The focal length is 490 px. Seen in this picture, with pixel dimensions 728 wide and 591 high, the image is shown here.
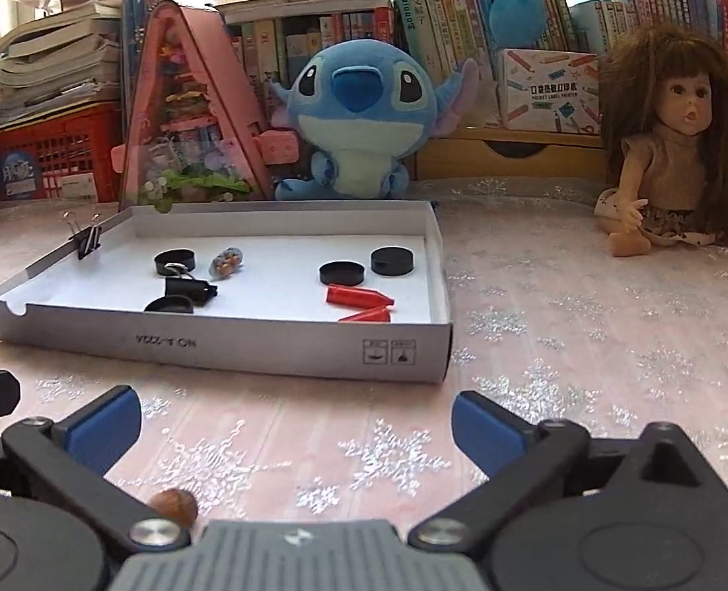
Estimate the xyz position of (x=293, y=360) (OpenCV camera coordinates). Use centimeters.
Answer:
(-3.6, 3.4, 25.1)

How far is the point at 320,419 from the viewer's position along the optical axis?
8.97 inches

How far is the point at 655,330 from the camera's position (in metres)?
0.290

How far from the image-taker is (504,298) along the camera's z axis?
33.9cm

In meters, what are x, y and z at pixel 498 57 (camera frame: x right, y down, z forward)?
(0.166, -0.276, 0.517)

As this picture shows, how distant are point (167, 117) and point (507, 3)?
40.8cm

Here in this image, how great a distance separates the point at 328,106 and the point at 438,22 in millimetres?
236

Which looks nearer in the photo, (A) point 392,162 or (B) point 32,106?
(A) point 392,162

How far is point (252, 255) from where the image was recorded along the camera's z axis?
41.1cm

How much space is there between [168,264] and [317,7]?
1.199 feet

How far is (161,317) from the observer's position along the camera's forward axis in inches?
9.74

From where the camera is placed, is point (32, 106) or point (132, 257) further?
point (32, 106)

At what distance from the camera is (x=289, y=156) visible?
494 millimetres

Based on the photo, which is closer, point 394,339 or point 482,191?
point 394,339

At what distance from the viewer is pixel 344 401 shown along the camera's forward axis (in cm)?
24.1

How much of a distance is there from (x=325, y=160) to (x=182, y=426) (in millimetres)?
314

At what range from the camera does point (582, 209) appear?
20.15 inches
